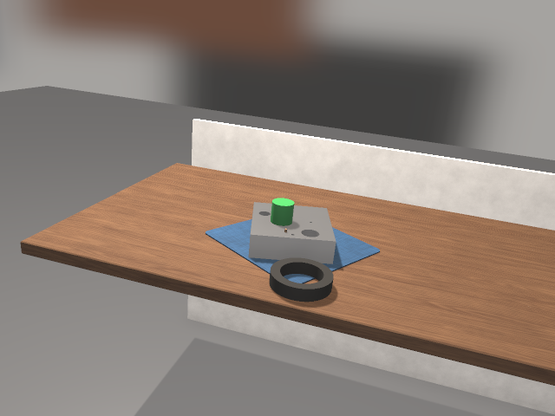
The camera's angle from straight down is 69 degrees.
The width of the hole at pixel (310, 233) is 3.5 centimetres.
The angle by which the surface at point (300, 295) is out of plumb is 0 degrees.
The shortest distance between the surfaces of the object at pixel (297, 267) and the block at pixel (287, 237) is 3.2 centimetres.
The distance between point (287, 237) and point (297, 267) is 6.4 centimetres.
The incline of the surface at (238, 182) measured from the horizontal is 0 degrees.
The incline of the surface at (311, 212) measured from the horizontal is 0 degrees.
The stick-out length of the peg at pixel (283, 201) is 4.2 centimetres.
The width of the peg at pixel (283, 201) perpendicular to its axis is 4.4 centimetres.
